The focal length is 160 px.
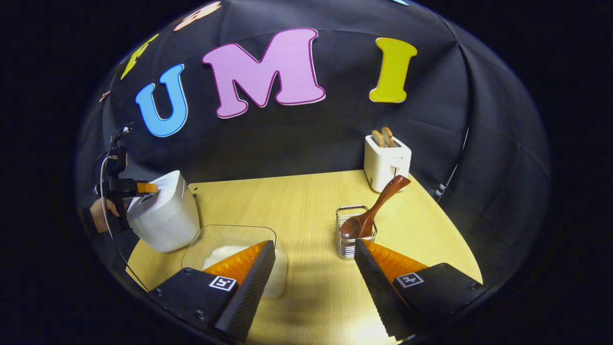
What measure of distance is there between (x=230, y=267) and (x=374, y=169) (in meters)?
0.504

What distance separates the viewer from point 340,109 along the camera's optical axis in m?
0.493

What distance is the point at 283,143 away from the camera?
574mm

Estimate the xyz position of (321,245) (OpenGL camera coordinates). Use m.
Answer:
(0.037, -0.202, -0.355)

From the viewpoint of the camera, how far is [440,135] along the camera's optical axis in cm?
48.8

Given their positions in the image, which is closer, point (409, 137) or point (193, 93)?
point (193, 93)

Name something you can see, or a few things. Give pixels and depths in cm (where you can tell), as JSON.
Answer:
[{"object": "wire chopstick holder", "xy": [348, 244]}, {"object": "brown wooden spoon", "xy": [372, 210], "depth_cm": 29.0}]

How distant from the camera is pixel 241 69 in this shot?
13.80 inches

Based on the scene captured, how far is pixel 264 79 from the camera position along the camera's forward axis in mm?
385

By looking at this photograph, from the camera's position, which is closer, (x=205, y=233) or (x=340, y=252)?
(x=340, y=252)

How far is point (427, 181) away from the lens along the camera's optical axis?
62.6 centimetres

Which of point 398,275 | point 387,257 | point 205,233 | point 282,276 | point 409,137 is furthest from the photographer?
point 409,137

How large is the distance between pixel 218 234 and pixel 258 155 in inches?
14.47

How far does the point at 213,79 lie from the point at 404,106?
26.34 inches

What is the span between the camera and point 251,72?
36.3cm

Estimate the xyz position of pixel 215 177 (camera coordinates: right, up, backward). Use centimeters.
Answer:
(-43.3, -2.6, -67.7)

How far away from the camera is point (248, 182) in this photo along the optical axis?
681 mm

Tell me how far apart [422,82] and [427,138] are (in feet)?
0.883
